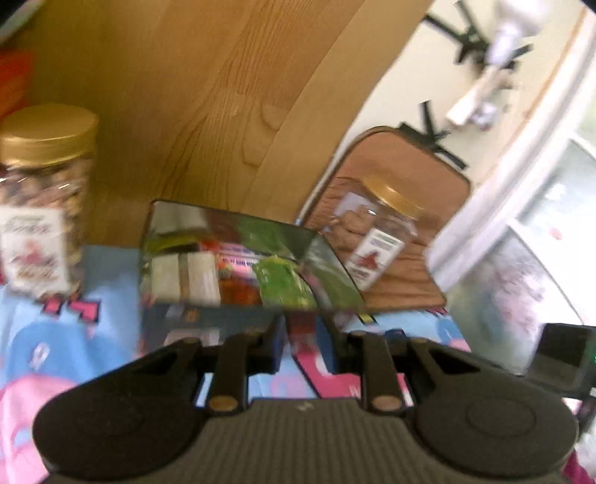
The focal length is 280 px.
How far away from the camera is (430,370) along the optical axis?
0.071 m

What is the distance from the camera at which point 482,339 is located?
0.530m

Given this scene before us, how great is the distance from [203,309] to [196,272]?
4.5cm

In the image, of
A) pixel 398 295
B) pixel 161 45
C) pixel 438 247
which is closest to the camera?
pixel 161 45

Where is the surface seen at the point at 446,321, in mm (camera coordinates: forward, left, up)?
(506, -289, -133)

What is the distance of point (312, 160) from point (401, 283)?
29.3cm

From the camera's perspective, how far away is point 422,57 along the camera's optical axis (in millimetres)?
283

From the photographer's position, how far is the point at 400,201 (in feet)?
1.075

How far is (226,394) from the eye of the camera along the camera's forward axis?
0.206 feet

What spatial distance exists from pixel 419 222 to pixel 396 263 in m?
0.099

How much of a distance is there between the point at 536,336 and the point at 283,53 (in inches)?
26.50

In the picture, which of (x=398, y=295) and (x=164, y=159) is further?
(x=398, y=295)

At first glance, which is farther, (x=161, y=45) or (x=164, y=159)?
(x=164, y=159)

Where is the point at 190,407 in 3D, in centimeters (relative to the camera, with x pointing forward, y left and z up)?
(5.5, 2.7, -3.6)

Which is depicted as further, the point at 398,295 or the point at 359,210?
the point at 398,295

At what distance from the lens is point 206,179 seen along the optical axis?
32.1 cm

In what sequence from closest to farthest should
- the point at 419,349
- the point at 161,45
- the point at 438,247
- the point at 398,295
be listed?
the point at 419,349, the point at 161,45, the point at 398,295, the point at 438,247

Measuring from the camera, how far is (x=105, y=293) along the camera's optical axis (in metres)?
0.214

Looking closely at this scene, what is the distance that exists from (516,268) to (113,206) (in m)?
0.734

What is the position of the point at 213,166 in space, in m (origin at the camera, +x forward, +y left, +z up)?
(0.313, 0.111, 0.109)

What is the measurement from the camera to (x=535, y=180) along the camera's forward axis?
43.8 centimetres

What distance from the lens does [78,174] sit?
14.6 centimetres

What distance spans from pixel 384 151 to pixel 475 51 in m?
0.243
